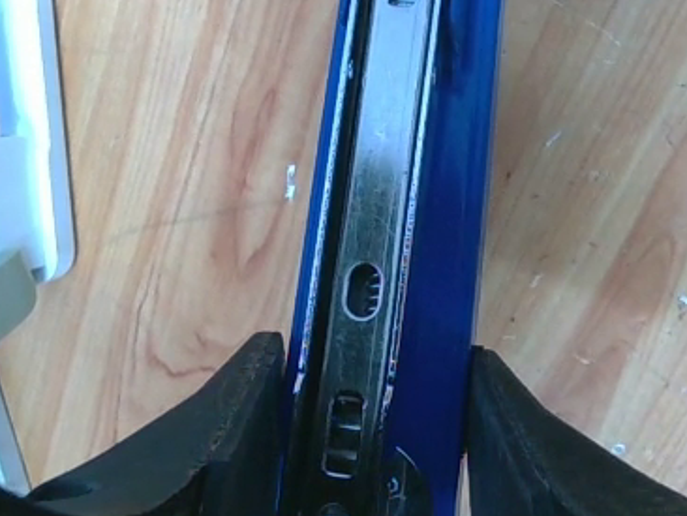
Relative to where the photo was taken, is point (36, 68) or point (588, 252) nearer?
point (588, 252)

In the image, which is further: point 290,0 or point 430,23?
point 290,0

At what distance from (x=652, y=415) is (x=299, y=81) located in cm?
11.6

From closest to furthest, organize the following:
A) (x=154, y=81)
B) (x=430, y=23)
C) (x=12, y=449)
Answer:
(x=430, y=23) → (x=154, y=81) → (x=12, y=449)

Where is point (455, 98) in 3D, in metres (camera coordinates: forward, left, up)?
(0.122, -0.019, 0.027)

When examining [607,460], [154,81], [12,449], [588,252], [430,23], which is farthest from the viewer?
[12,449]

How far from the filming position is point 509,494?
8.5 cm

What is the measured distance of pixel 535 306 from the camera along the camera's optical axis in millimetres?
171

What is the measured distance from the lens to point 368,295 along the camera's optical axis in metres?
0.120

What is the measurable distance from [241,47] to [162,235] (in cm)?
5.7

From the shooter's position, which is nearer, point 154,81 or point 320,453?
point 320,453

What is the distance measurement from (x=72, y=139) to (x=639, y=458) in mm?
174

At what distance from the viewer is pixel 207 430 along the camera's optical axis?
0.312ft

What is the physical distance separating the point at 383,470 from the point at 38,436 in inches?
6.65

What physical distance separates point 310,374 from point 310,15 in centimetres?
9.5

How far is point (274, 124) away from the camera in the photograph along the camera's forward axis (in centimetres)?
18.7

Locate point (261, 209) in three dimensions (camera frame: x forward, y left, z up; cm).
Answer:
(19.4, 2.1, 1.3)

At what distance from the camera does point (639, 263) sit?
15.9cm

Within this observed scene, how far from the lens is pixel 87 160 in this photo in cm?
21.2

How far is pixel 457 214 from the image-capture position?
0.124 m

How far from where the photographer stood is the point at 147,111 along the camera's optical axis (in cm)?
20.1

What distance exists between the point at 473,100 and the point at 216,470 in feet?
0.240

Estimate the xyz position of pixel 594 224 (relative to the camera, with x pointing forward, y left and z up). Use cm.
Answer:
(16.1, -5.6, 0.8)
